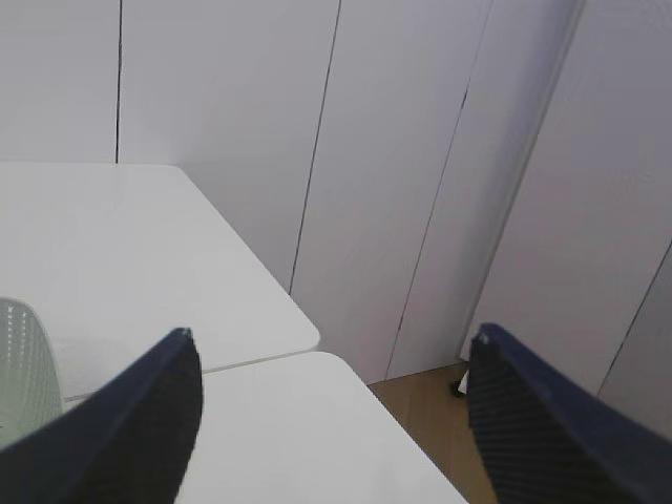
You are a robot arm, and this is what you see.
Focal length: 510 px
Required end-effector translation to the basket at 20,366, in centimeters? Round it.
22 left, 17 down, 21 forward
